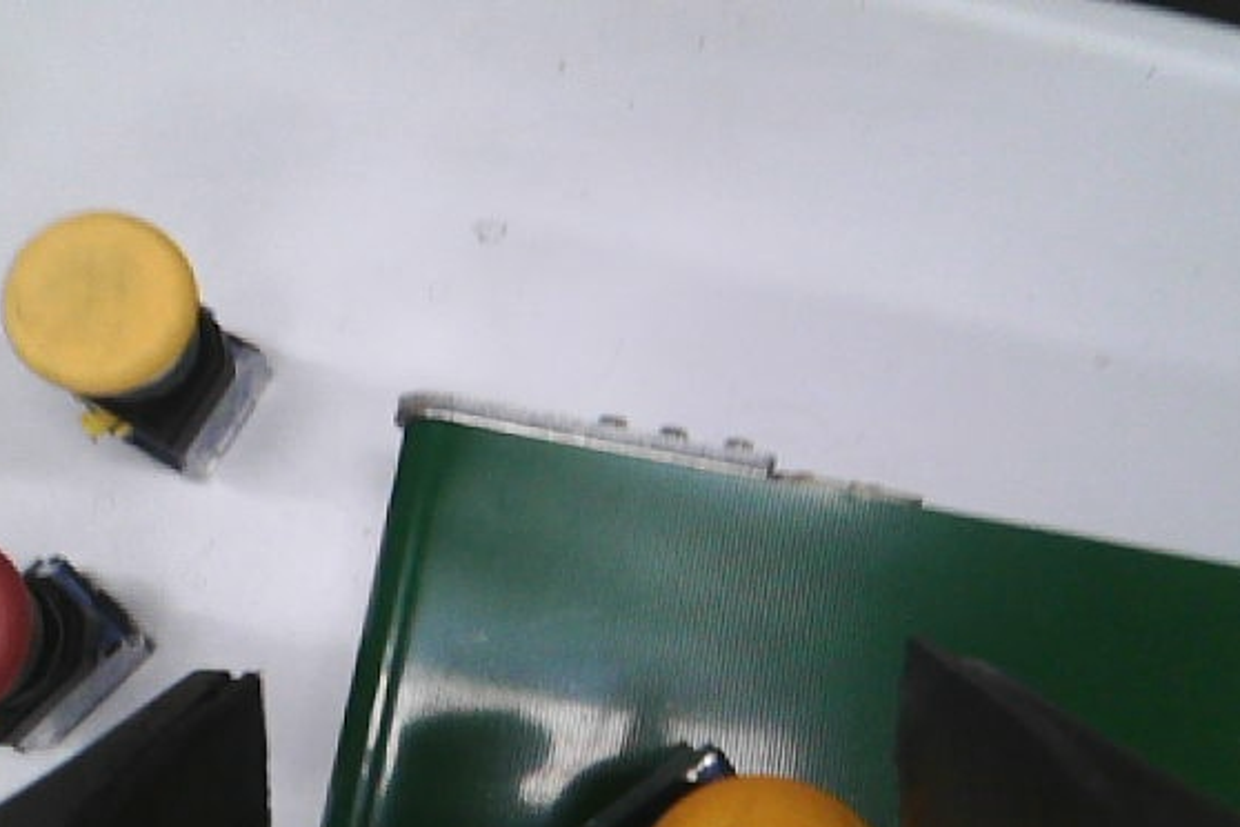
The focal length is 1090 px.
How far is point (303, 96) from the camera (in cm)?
31.8
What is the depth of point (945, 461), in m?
0.31
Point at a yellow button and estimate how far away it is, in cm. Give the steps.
Pixel: (98, 294)
Edges: (101, 212), (101, 394)
Span in the image = 394 − 212 = 182 px
Actual span ≈ 3.8 cm
Distance from the camera = focal length × actual span ÷ span in the image = 1090 × 3.8 ÷ 182 = 22.8 cm
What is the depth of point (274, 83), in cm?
31.8
